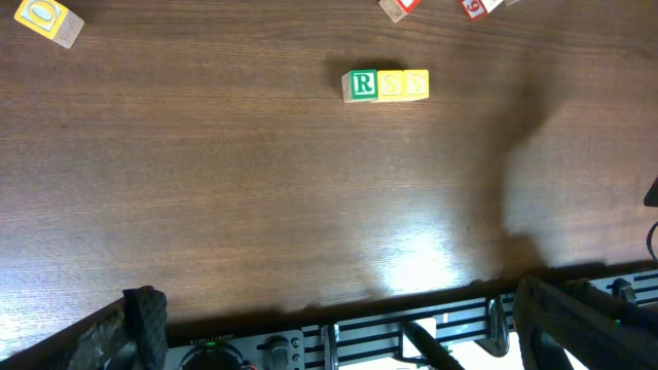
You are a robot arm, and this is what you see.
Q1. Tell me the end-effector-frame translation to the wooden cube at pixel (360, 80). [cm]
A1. right: 3.3 centimetres, up: 1.7 centimetres, forward: 29.4 centimetres

